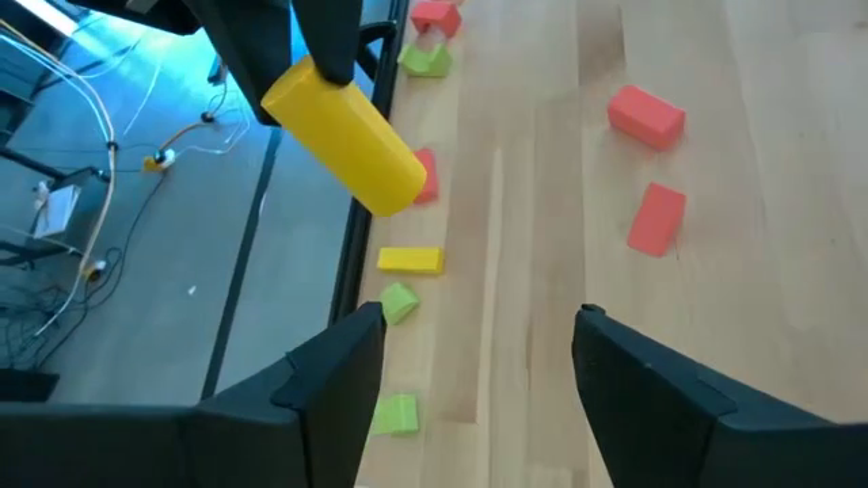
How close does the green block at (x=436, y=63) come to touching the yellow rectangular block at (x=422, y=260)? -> 24.4 cm.
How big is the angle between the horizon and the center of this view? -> 54°.
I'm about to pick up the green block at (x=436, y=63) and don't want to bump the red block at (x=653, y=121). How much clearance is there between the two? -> 23.1 cm.
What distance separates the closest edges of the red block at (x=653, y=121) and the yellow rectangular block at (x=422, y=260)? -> 20.4 cm.
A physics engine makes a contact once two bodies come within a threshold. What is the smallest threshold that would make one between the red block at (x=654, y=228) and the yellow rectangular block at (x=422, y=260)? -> 17.4 cm.
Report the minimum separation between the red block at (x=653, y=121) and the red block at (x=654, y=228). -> 5.5 cm.
